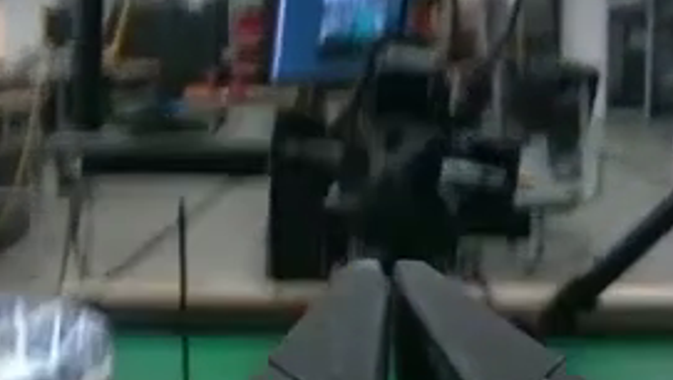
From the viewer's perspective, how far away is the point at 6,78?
4.94 meters

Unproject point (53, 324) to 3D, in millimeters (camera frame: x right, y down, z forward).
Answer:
(-174, 82, 492)

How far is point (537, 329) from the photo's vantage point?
78.4 centimetres

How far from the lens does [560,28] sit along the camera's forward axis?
5.09m

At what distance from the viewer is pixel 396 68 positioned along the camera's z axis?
2.025 feet

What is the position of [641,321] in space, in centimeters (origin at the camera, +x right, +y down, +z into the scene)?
(29.7, 12.7, 79.5)

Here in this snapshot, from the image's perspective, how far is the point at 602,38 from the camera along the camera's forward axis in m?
5.13

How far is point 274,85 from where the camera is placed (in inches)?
42.98

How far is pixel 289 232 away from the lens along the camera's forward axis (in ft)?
3.97

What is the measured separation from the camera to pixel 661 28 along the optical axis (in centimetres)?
514.6

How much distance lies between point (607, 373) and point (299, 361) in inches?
26.68

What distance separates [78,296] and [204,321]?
15.9cm

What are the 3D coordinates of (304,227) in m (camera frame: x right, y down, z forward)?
(-0.049, 0.055, 1.207)

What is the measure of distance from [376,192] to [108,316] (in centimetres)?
39.3

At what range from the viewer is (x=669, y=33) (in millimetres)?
5154
